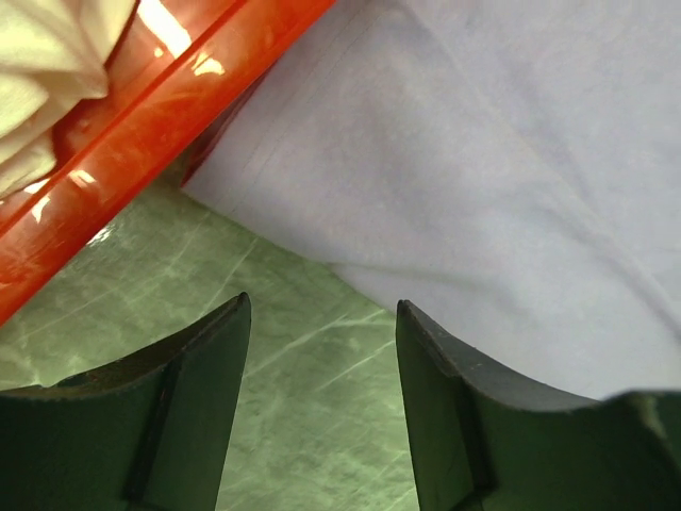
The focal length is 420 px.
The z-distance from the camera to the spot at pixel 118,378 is 8 cm.
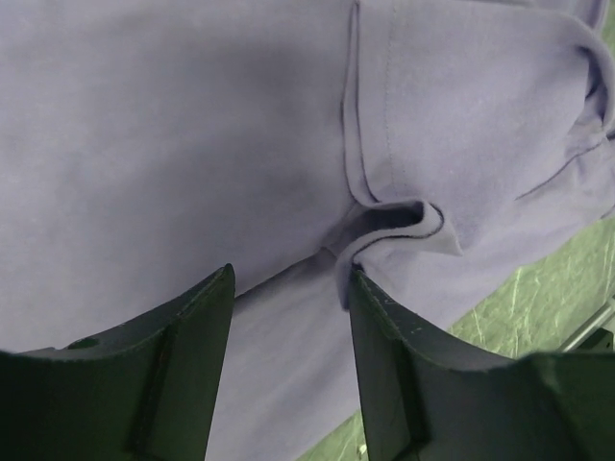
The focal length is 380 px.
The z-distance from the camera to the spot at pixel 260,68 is 15 cm.
